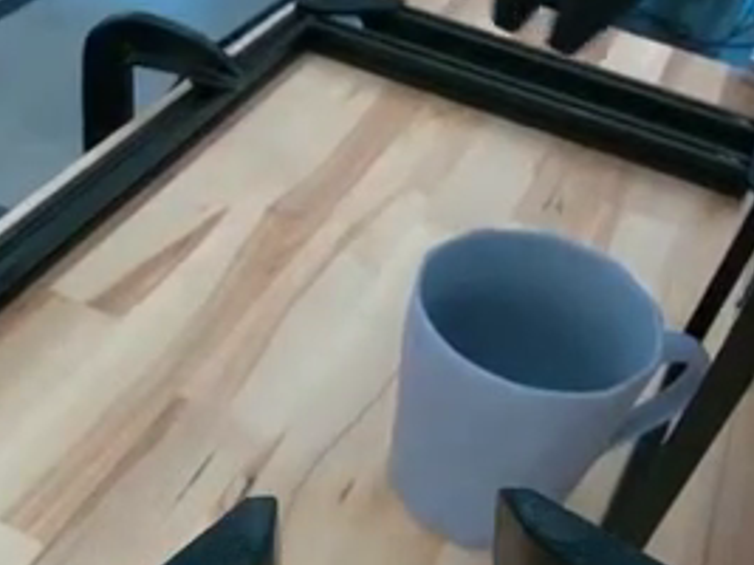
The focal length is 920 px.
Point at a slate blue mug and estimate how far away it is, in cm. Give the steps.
Pixel: (537, 337)
Edges: (391, 452), (632, 275)
Apparent size = sqrt((632 - 391)^2 + (452 - 275)^2) = 299 px
Real size ≈ 11.1 cm
Distance from the camera = focal length * real size / apparent size = 920 * 11.1 / 299 = 34.2 cm
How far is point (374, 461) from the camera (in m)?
0.388
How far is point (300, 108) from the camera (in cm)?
57.9
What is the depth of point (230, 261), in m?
0.468
